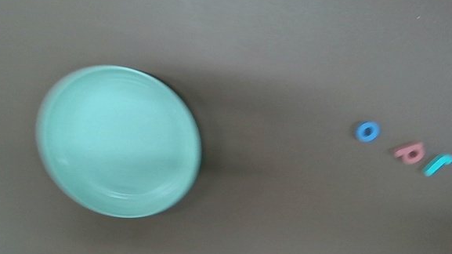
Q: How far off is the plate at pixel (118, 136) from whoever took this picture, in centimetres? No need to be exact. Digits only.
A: 39
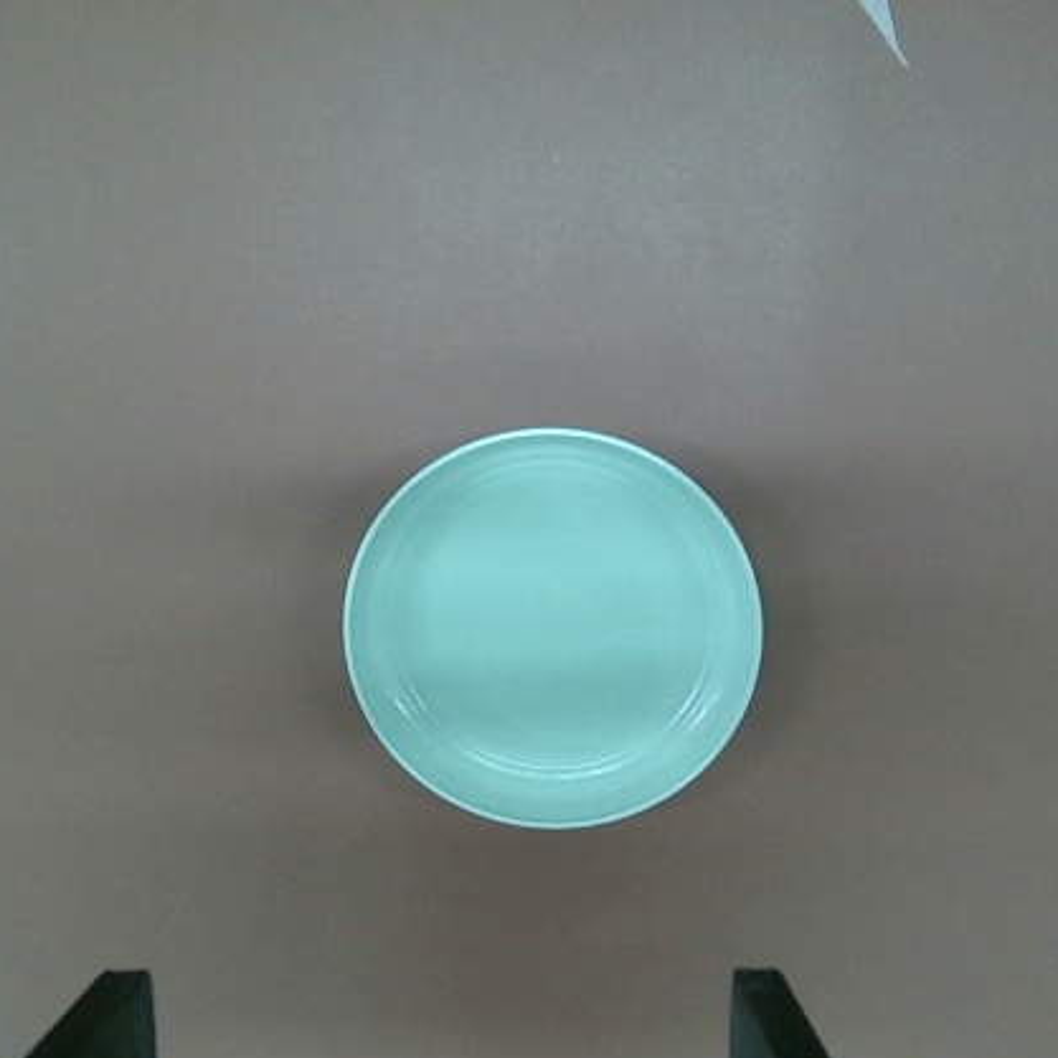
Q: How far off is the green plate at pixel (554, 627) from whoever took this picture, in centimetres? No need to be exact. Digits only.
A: 48
